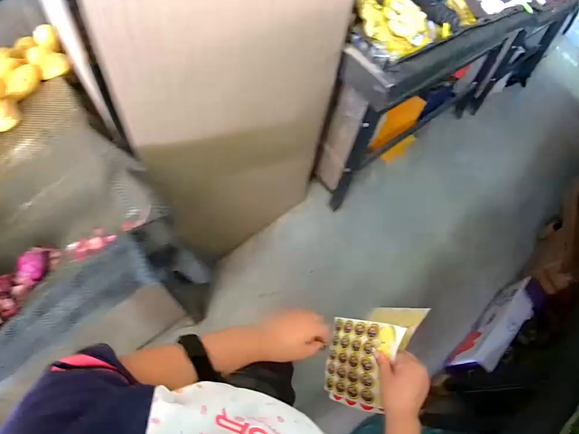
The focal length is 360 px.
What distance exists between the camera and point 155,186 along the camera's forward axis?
66.8cm

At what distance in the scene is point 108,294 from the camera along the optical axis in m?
0.533

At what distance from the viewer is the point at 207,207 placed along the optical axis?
0.947 metres

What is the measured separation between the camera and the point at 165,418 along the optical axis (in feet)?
0.622

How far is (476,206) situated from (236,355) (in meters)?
2.106

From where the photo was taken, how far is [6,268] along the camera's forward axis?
489 millimetres

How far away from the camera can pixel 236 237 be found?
1287 millimetres

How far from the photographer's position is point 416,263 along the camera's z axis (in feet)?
4.964

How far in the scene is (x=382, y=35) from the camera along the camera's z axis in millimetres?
821

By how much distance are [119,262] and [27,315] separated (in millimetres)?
184

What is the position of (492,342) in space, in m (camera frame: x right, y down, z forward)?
(0.750, 0.459, 1.120)

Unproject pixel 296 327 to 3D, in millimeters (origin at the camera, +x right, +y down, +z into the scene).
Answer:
(10, 137, 435)

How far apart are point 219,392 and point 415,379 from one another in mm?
292

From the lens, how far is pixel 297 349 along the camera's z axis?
423 millimetres

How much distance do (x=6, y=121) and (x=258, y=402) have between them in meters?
0.637

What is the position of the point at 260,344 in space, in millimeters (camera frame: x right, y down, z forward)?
(-33, 149, 402)
